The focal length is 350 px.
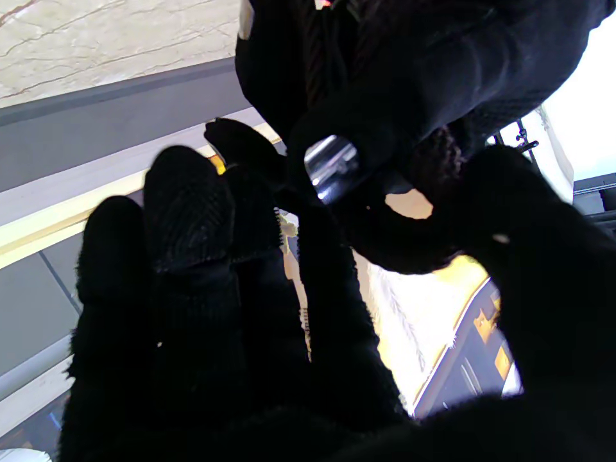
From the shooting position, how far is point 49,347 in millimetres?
307

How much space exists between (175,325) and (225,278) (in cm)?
1.5

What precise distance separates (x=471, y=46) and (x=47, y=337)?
39.1cm

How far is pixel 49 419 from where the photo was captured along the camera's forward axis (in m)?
0.29

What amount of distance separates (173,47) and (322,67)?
0.40 meters

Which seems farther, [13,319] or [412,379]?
[412,379]

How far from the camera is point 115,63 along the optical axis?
0.37m

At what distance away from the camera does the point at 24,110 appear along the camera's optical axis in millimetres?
346

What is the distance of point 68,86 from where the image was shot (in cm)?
36.5

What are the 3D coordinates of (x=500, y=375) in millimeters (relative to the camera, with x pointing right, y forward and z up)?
(421, 825, -319)

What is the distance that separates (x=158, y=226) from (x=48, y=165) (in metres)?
0.38

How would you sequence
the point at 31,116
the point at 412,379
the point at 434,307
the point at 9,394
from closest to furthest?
1. the point at 9,394
2. the point at 31,116
3. the point at 412,379
4. the point at 434,307

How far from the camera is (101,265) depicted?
0.263 feet

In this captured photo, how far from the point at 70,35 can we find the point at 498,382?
3.143 ft

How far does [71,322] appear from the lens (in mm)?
324

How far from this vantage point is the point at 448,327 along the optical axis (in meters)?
0.75

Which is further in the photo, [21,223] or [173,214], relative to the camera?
[21,223]

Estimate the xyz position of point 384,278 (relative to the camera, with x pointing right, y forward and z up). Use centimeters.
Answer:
(13.6, 65.3, -8.6)

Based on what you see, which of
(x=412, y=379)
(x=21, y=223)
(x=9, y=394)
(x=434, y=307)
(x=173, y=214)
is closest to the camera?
(x=173, y=214)

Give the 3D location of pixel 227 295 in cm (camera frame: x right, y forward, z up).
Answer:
(-1.9, 8.0, -1.5)

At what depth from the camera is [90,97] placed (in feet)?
1.30

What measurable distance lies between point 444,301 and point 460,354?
10.9 cm
